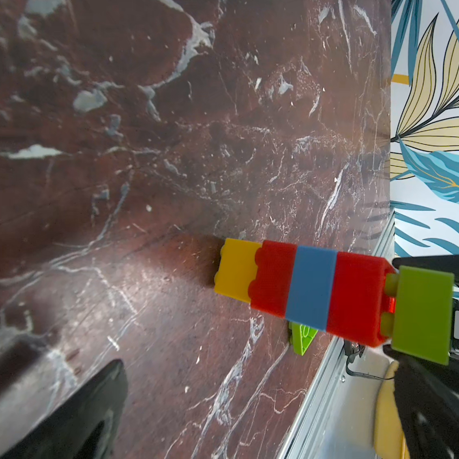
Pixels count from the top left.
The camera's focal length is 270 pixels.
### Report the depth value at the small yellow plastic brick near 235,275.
15.3 cm.

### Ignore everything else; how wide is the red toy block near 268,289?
1.8 cm.

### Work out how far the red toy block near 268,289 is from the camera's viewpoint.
13.1 cm.

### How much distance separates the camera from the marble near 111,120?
11.5 cm.

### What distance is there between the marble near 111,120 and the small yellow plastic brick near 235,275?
9.3 cm.

